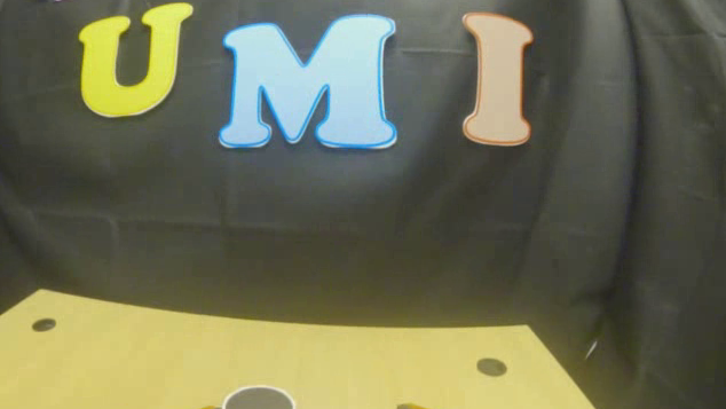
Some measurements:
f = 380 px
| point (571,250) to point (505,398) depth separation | 285 mm |
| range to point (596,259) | 752 mm |
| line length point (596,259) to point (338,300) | 628 mm |
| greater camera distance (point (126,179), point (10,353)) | point (126,179) |
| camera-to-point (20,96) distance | 595 mm |
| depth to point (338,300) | 758 mm |
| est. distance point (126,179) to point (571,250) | 1041 mm |
